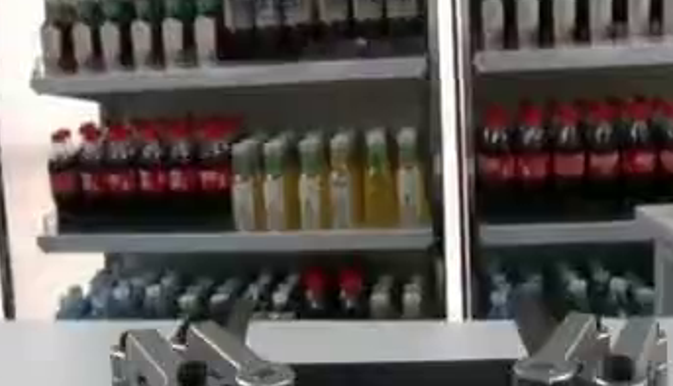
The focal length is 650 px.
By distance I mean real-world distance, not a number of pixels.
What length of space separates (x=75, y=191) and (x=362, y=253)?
0.670m

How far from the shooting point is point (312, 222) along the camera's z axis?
4.609 ft

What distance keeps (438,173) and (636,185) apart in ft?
1.386

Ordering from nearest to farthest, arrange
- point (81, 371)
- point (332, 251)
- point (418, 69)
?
point (81, 371)
point (418, 69)
point (332, 251)

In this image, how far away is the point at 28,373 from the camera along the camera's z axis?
22.32 inches

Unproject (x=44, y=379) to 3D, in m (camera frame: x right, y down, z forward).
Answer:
(-0.240, 0.153, 0.550)

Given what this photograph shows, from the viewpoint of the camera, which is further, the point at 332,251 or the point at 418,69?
the point at 332,251

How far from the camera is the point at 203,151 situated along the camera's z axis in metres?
1.443

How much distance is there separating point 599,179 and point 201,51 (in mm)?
889

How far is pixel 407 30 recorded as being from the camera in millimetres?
1379

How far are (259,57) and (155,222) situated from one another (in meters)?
0.437

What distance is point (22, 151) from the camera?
2157 mm

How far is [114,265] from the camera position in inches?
69.72

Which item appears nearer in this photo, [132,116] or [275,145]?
[275,145]

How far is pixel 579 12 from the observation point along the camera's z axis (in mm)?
1311

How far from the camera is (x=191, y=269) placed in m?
1.654

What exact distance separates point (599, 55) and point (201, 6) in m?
0.856

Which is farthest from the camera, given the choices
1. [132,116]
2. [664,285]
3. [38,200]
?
[38,200]

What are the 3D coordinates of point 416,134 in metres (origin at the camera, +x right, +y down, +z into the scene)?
(0.175, -0.128, 1.401)

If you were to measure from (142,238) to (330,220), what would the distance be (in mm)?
414

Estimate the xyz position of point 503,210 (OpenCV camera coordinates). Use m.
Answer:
(0.350, 0.036, 1.351)

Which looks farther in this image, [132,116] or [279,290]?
[132,116]

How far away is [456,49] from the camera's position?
1.189 meters
